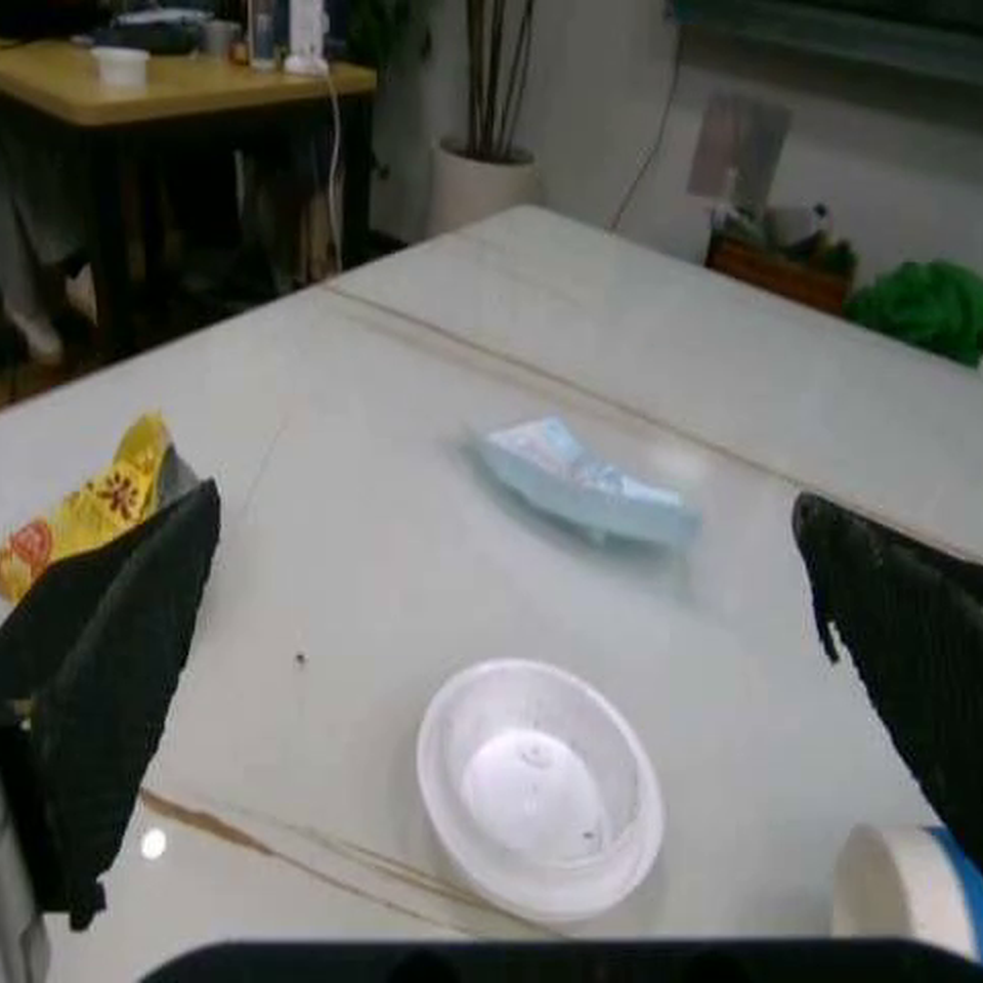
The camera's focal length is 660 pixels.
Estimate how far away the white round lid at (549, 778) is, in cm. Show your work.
Physical size ≈ 8.7 cm
Endpoints: (451, 857), (624, 719)
Apparent size = √((624 − 451)² + (857 − 719)²) = 221 px
Depth = focal length × physical size ÷ apparent size = 660 × 8.7 ÷ 221 = 26.0 cm
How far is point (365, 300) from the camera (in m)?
0.58
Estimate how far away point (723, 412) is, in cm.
51.2
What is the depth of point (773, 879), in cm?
25.0
